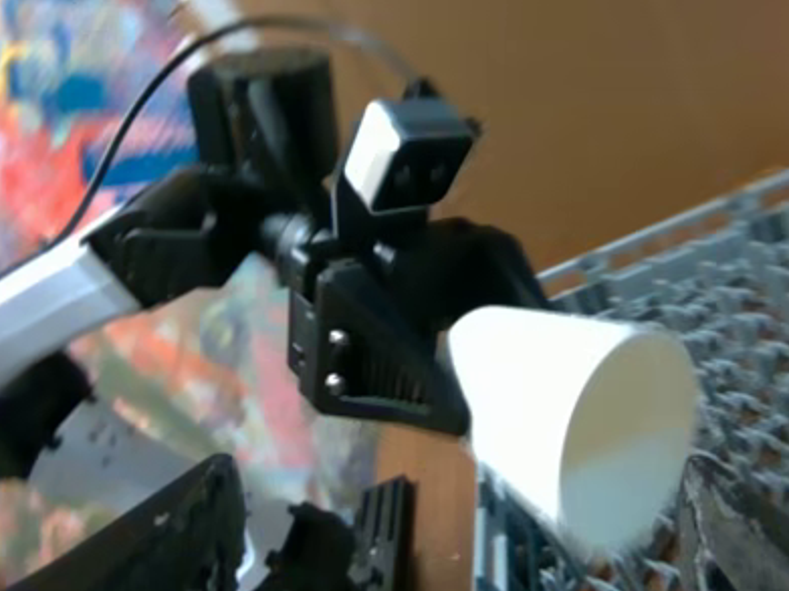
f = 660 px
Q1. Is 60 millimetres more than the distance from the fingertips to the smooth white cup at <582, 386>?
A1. no

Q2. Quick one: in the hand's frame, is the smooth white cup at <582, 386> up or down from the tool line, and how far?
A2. 43 millimetres down

